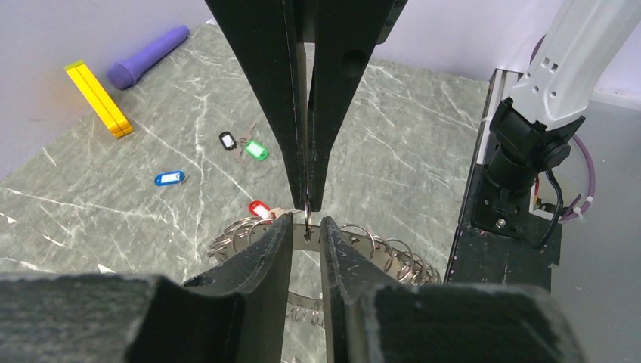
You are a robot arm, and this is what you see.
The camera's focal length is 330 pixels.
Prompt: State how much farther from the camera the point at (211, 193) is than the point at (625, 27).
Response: 23.2cm

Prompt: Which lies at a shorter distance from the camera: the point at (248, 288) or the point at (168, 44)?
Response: The point at (248, 288)

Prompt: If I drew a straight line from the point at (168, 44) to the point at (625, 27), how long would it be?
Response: 78.7cm

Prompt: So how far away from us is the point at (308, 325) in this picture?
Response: 38.5cm

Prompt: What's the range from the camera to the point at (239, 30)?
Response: 8.8cm

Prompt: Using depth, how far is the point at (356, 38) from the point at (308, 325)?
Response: 36.2cm

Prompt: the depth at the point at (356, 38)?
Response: 8.9cm

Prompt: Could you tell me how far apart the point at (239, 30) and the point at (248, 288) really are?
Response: 6.7cm

